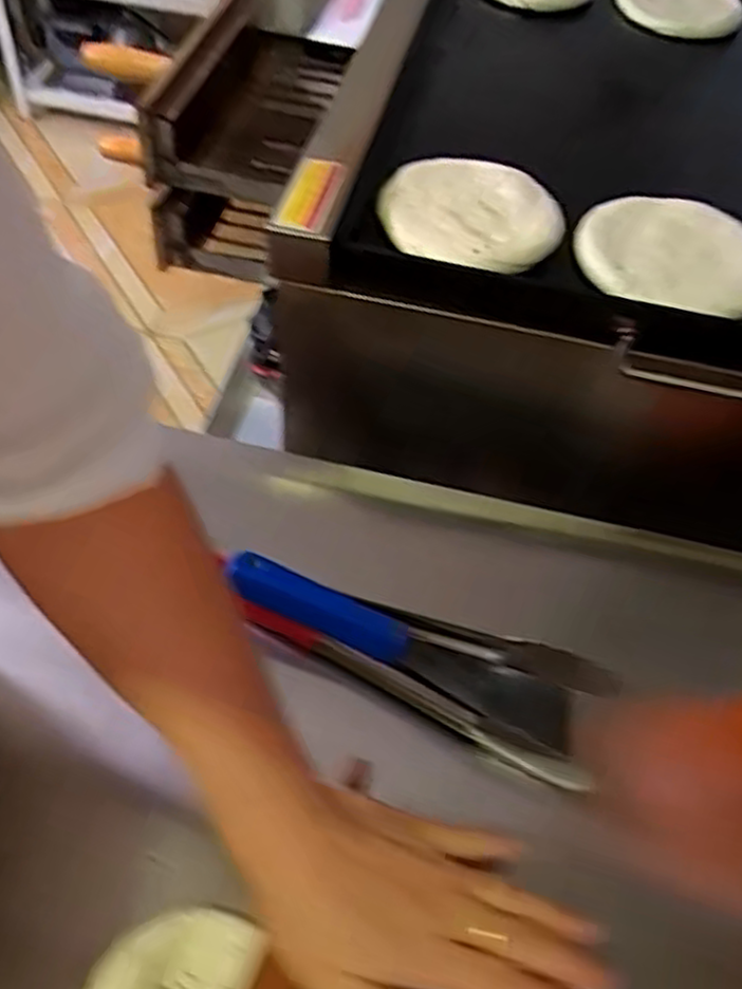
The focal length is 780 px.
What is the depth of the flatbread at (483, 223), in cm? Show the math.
Edges: (378, 194), (565, 232)
Real size ≈ 14.3 cm
Size in the image = √((565 - 378)² + (232 - 194)²) = 191 px
Depth = focal length · real size / size in the image = 780 · 14.3 / 191 = 58.4 cm
